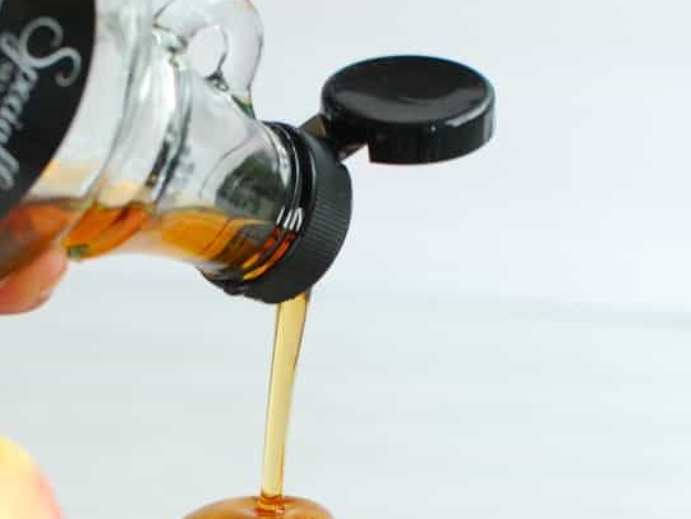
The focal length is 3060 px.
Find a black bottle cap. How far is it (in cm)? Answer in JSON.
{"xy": [316, 223], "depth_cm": 50.7}
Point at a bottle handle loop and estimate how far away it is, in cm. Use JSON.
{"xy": [229, 28], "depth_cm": 52.4}
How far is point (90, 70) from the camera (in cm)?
47.6
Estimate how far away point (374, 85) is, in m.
0.527
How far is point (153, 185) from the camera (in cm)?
50.4
